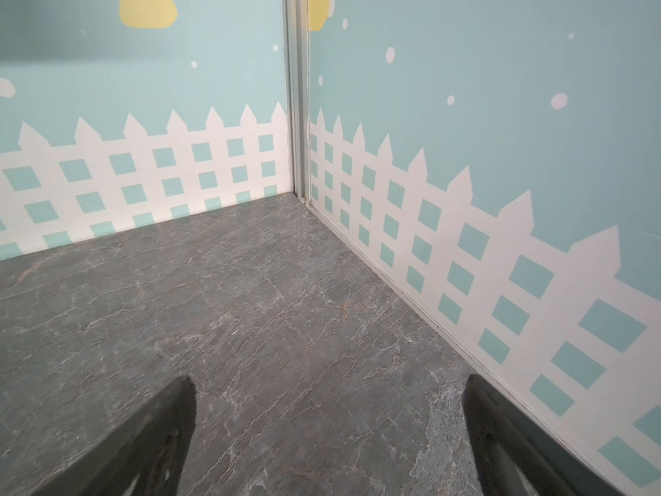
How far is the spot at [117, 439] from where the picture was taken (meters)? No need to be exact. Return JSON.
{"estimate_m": 0.06}

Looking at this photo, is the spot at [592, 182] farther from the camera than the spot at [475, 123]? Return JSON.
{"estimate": false}

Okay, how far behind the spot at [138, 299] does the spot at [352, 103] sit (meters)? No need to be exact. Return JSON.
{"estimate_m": 0.07}

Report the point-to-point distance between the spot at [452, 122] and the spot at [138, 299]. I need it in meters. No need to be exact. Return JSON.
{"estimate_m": 0.40}

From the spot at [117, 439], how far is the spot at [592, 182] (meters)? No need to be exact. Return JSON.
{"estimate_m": 0.29}

